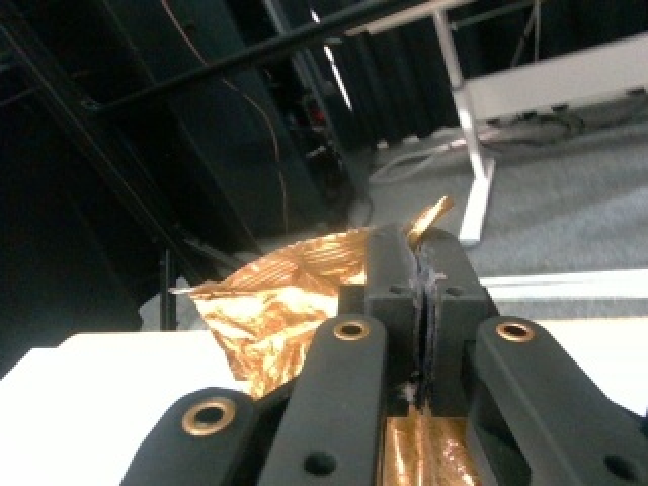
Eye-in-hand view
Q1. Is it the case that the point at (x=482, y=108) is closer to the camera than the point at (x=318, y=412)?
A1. No.

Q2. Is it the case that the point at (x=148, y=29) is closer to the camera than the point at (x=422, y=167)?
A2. Yes.

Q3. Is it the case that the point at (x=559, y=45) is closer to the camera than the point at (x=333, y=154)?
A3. Yes.

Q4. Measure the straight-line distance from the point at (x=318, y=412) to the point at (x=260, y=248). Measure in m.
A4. 1.61 m.

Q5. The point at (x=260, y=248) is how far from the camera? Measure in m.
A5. 1.65 m.

